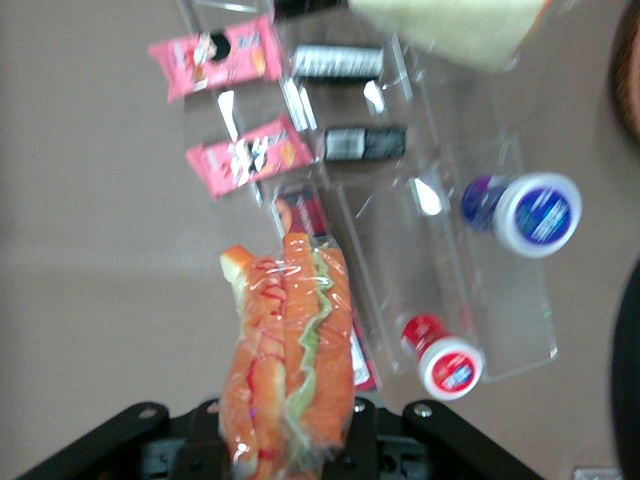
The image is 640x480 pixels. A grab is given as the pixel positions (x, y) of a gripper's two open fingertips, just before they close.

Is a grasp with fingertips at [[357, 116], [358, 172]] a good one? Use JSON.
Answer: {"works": true}

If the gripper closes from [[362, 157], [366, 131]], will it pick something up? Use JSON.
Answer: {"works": false, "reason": "too_narrow"}

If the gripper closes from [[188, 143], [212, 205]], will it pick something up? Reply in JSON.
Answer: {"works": false, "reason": "off_balance"}

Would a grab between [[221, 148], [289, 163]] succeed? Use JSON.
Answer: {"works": false, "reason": "too_narrow"}

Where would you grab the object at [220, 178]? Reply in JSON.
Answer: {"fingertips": [[238, 128], [263, 187]]}

